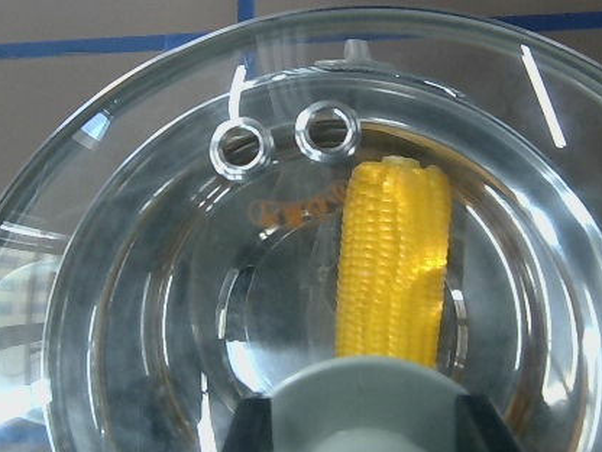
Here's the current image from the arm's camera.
(1) Of point (x=583, y=390) and point (x=280, y=252), which is a longer way from the camera? Answer in a sentence.
Solution: I'd go with point (x=280, y=252).
(2) Roughly how far is point (x=429, y=171) from point (x=583, y=390) in the actual scene? Answer in a sentence.
Solution: It's about 4.2 in.
(3) Does point (x=466, y=281) lie beyond 20 in of the camera?
Solution: no
(4) Distance from point (x=466, y=281) to point (x=280, y=252)? Answer in a sentence.
Solution: I'd say 3.6 in.
(5) Determine whether point (x=94, y=297) is positioned at a distance of less than 20 in from the camera.
Solution: yes
(6) distance camera point (x=576, y=199)
Tell me briefly.
Solution: Approximately 9.9 in.
(7) Do you think point (x=278, y=436) or point (x=429, y=171) is closer to the camera? Tell me briefly.
Solution: Closer: point (x=278, y=436)
